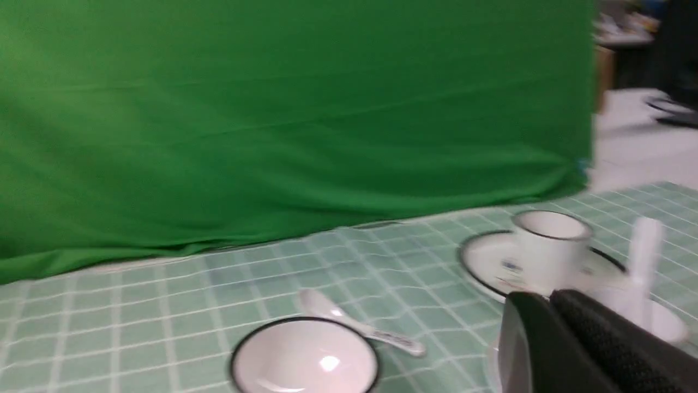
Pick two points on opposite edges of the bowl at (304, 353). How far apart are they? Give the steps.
Real span ≈ 11.2 cm
Opposite edges: (232, 354), (377, 354)
Apparent span = 377 - 232 = 145 px
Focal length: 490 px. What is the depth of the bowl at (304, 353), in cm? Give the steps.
Depth = focal length × real span / apparent span = 490 × 11.2 / 145 = 37.8 cm
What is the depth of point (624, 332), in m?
0.090
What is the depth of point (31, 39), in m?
0.521
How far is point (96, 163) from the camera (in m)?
0.575
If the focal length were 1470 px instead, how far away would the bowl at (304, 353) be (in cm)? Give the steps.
Depth = focal length × real span / apparent span = 1470 × 11.2 / 145 = 113.5 cm
